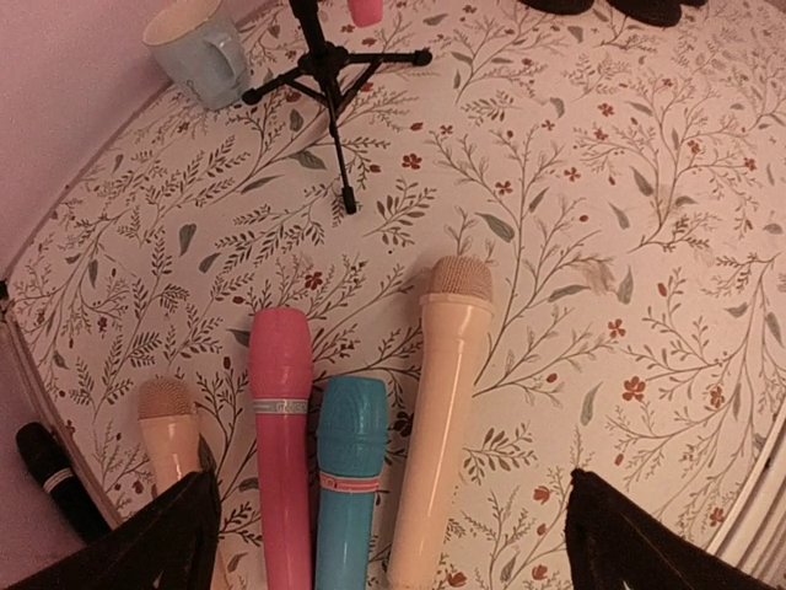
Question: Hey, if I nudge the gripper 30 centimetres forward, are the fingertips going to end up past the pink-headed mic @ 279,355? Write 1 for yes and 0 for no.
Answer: 1

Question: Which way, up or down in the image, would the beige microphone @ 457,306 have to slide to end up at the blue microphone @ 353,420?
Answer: down

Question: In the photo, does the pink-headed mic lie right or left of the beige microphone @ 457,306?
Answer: left

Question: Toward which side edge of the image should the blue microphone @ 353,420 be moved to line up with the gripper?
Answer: right

